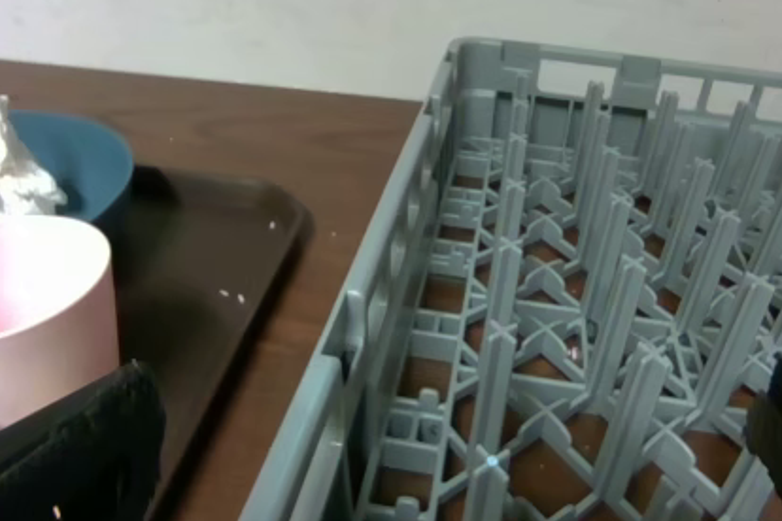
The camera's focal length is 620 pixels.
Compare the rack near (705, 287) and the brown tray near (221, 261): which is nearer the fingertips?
rack
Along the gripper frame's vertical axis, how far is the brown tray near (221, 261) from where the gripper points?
12.6 cm down
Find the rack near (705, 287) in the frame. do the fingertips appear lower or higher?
lower
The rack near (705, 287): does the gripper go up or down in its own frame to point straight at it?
down
